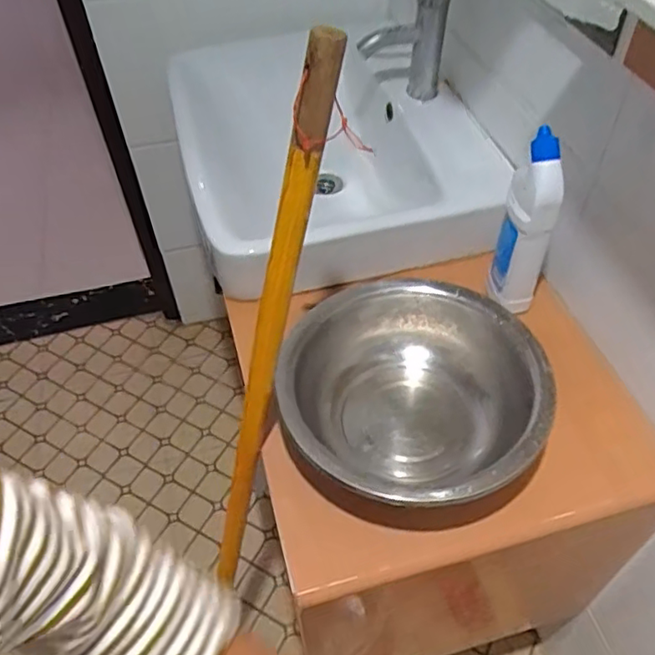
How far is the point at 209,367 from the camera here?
1.677 m

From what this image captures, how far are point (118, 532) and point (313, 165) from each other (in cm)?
30.2

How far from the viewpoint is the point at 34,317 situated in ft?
5.886

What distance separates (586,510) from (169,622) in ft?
1.549

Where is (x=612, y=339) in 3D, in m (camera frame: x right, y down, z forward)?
(0.395, 0.017, 0.859)

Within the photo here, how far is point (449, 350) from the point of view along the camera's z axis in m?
0.755

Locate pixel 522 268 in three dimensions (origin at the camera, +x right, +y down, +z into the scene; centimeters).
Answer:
(24.5, -7.4, 77.7)

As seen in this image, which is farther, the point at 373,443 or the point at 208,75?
the point at 208,75

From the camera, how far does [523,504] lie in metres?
0.666

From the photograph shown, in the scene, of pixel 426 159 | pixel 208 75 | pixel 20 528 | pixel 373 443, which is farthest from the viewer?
pixel 208 75

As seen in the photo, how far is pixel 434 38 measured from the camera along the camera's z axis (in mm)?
973

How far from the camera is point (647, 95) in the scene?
696mm

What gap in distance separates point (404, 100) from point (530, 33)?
10.65 inches

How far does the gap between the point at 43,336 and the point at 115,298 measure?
22.6 centimetres

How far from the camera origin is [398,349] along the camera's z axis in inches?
30.44

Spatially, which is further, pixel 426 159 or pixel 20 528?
pixel 426 159

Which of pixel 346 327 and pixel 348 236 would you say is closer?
pixel 346 327

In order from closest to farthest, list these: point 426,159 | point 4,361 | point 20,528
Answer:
point 20,528 → point 426,159 → point 4,361

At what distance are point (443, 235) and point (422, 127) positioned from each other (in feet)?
0.977

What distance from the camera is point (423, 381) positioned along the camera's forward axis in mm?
773

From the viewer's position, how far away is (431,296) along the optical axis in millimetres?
756

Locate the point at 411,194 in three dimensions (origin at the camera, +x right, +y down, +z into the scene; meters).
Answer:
(0.149, -0.236, 1.098)

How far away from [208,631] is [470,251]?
65.3cm
